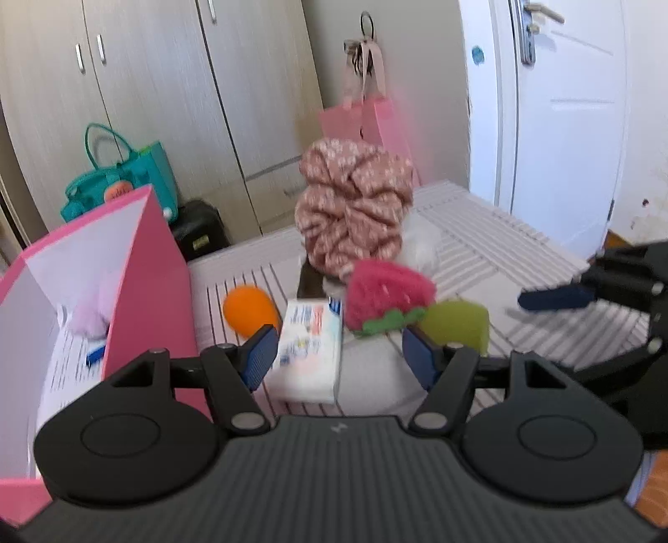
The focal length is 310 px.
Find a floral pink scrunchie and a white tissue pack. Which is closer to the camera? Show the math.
Floral pink scrunchie: pixel (355, 200), depth ≈ 23.3 cm
White tissue pack: pixel (307, 364), depth ≈ 18.8 cm
Compare the depths: 18.8 < 23.3
Closer: white tissue pack
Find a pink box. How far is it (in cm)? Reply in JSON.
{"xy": [124, 240], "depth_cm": 27.7}
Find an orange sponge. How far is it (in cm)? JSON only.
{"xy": [249, 308], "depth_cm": 22.1}
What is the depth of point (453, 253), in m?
0.288
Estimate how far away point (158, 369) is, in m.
0.077
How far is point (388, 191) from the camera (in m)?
0.223
